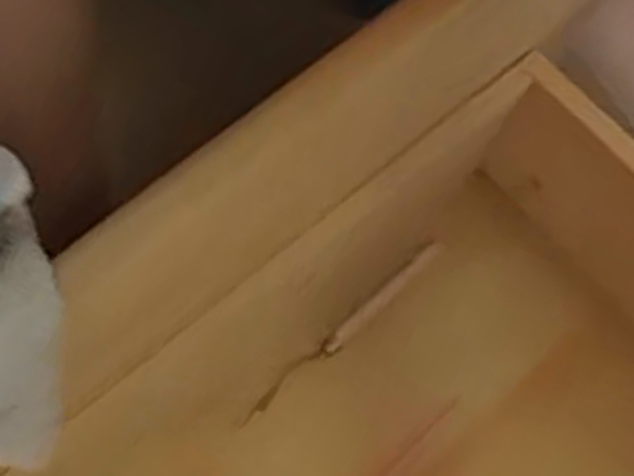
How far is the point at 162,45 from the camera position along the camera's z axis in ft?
2.732

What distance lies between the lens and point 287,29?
33.89 inches

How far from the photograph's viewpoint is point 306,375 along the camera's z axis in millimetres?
612

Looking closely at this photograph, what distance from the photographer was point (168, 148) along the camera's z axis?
84.5 centimetres

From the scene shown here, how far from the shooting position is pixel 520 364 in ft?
2.062

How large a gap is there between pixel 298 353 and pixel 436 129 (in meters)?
0.159

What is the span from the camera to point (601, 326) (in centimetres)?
64.0

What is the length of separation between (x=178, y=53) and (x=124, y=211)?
0.507 metres

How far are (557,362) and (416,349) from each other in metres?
0.083

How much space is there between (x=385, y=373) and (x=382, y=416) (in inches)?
0.98

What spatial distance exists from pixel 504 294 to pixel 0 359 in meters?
0.375

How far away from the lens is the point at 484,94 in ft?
1.828

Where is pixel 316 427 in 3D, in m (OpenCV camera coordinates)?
(-0.002, 0.109, 0.606)

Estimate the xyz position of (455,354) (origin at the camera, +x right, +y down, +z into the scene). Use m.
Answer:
(0.080, 0.068, 0.627)

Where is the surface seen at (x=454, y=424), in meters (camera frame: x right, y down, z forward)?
(0.078, 0.108, 0.616)

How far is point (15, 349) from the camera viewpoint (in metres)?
0.334

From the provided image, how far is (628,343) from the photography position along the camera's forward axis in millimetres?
640

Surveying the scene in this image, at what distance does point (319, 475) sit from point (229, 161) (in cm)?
28.3
